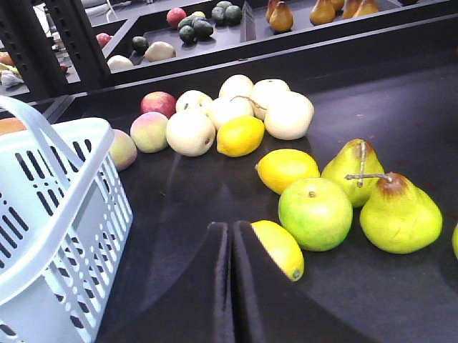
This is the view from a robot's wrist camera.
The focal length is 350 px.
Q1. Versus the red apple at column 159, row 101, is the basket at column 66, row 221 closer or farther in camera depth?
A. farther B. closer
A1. B

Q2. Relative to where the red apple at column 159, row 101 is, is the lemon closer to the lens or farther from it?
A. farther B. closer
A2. B

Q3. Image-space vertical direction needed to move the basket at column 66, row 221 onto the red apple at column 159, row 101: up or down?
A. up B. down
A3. A

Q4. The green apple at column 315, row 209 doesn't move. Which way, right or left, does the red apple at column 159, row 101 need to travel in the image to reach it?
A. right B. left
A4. A

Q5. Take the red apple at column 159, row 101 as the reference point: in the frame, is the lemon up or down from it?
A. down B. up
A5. A

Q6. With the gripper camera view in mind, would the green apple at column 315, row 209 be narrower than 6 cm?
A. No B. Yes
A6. A

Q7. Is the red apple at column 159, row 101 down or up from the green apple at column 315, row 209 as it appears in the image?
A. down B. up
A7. B

